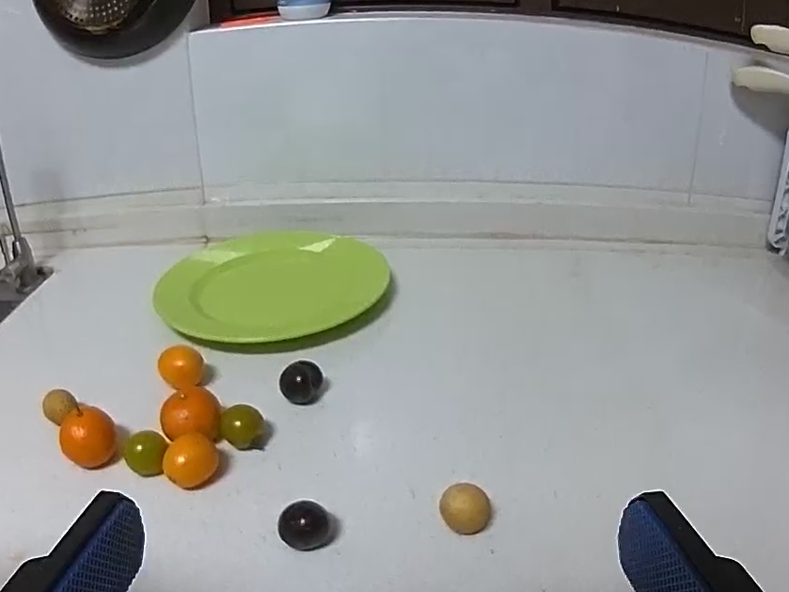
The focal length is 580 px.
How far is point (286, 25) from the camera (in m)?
0.548
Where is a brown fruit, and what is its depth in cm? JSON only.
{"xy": [59, 403], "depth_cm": 36.4}
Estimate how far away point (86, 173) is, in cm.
63.8
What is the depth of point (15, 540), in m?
0.277
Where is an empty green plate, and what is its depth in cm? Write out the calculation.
Position in the image: (273, 288)
Edges: (151, 295), (391, 284)
Size in the image = √((391 − 151)² + (295 − 284)²) = 240 px
Real size ≈ 22.0 cm
Depth = focal length × real size ÷ size in the image = 580 × 22.0 ÷ 240 = 53.2 cm
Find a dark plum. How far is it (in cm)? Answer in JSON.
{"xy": [301, 382], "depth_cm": 38.3}
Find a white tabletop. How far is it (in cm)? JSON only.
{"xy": [562, 392], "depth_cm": 39.8}
